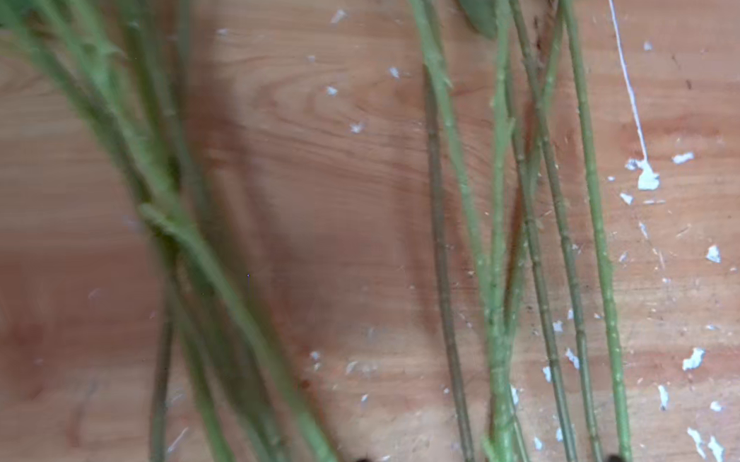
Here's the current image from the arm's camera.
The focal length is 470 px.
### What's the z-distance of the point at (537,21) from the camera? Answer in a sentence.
Its depth is about 20.4 centimetres.

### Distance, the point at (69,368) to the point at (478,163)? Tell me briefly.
About 16.3 centimetres, straight-line.

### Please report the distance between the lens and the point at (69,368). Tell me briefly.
Maybe 19.7 centimetres.

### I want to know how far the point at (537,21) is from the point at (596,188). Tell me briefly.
Close to 8.1 centimetres.

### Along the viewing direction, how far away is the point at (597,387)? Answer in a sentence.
The depth is 18.2 centimetres.

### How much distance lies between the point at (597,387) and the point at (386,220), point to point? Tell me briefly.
About 10.8 centimetres apart.

